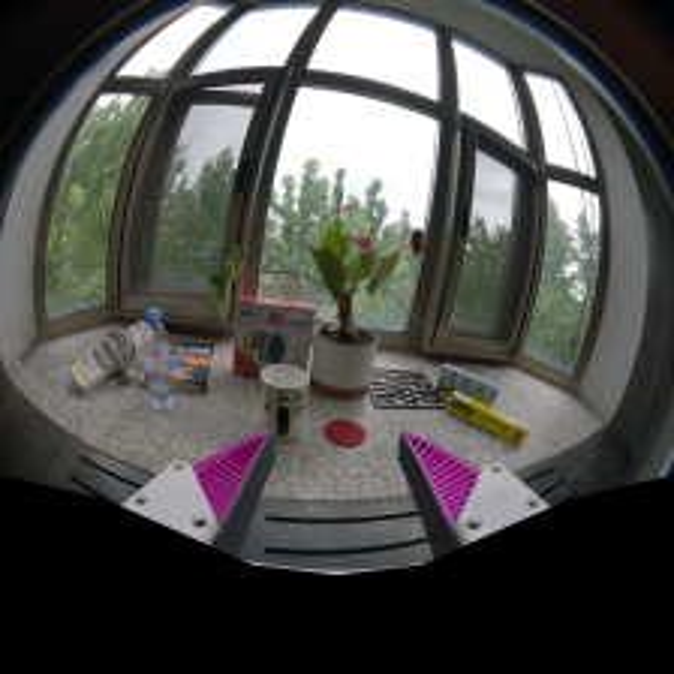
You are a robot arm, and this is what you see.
depth from camera for the spot at (413, 503)
Use m. approximately 0.362m
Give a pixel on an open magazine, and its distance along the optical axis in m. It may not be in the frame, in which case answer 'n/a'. n/a
need distance the spot at (260, 546) to the red round coaster located at (347, 434)
Use m. It may not be in the frame, in which case answer 'n/a'. approximately 0.312m
Compute the depth of the spot at (353, 115) in camera coordinates. Use m. approximately 0.782m
Find a white pot. Give the pixel, then the depth in m. It may not be in the frame, in which case answer 'n/a'. (344, 356), 0.628m
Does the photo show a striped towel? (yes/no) no
